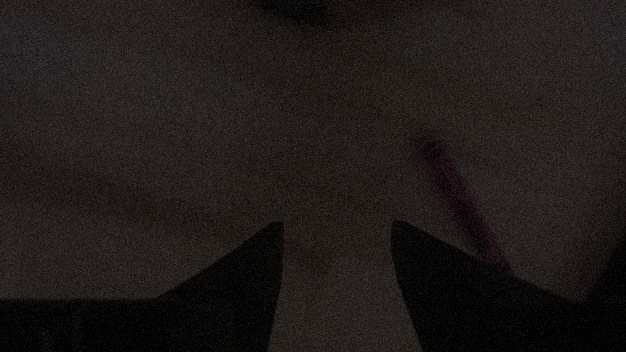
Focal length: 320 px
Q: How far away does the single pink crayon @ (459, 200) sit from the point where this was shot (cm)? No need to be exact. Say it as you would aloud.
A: fourteen centimetres
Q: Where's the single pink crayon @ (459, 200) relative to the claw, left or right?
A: right
